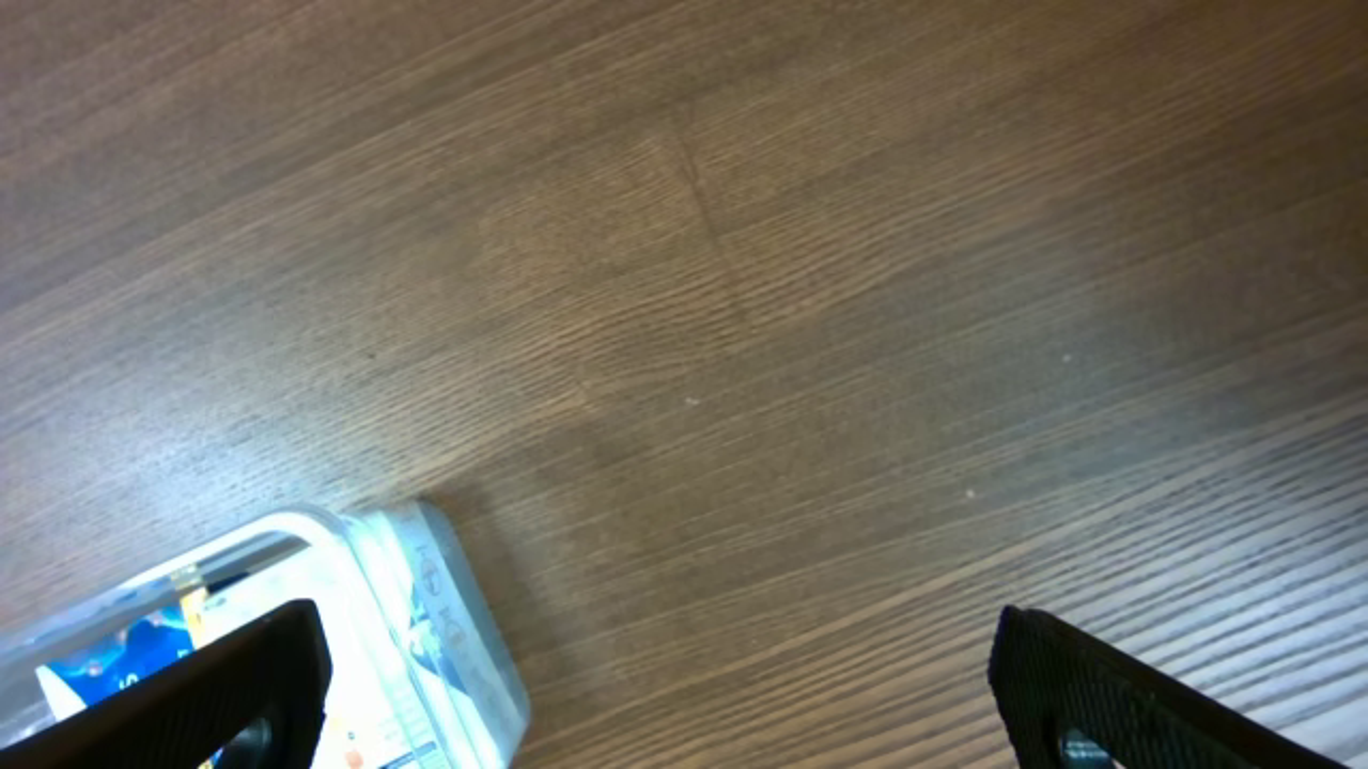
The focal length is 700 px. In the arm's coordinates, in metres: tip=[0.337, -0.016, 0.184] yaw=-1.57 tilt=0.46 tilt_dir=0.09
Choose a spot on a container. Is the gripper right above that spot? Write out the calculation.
Container: pixel (424, 705)
Going straight down, the gripper lands at: (700, 480)
Offset right in the picture ≈ -0.098 m
Offset up in the picture ≈ -0.078 m
Picture right, in the arm's axes = (cos(yaw), sin(yaw)) = (cos(-1.57), sin(-1.57)) = (0.001, -1.000)
Picture up, in the arm's axes = (-sin(yaw), cos(yaw)) = (1.000, 0.001)
Move = offset right * picture right + offset up * picture up = -0.098 * (0.001, -1.000) + (-0.078) * (1.000, 0.001) = (-0.078, 0.098) m
New position = tip + move = (0.337, -0.016) + (-0.078, 0.098) = (0.259, 0.082) m
Distance to move = sqrt((-0.078)^2 + 0.098^2) = 0.125 m
Lined up (within 0.02 m)? 0.125 >= 0.02, so no
